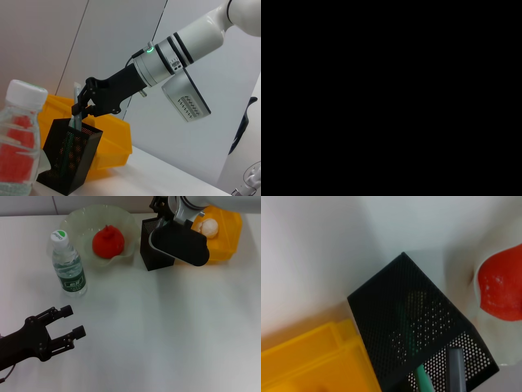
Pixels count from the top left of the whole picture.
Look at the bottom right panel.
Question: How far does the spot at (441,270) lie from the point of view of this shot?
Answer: 0.261 m

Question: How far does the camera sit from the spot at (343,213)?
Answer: 0.194 m

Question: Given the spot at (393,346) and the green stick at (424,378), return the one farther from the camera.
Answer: the green stick at (424,378)

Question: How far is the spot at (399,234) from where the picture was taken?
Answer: 0.220 m

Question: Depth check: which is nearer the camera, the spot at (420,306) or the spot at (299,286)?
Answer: the spot at (420,306)

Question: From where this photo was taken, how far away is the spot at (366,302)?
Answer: 0.215 m

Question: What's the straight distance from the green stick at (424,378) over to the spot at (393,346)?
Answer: 0.052 m

